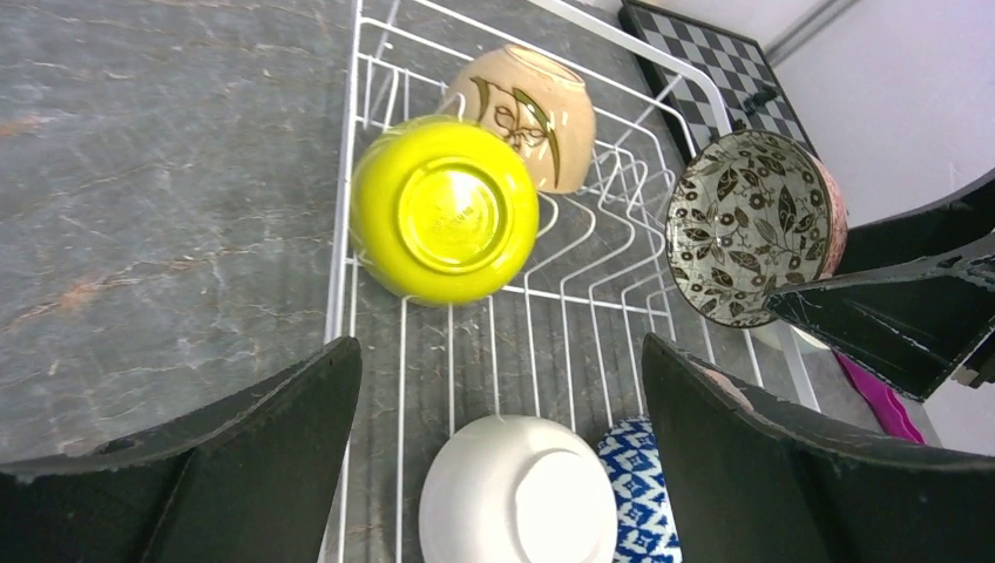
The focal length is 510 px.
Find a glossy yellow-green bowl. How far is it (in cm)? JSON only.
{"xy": [444, 219], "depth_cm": 25.4}
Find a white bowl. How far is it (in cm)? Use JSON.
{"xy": [516, 507], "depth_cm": 23.2}
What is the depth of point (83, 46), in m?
0.297
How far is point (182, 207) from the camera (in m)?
0.289
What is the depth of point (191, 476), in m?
0.069
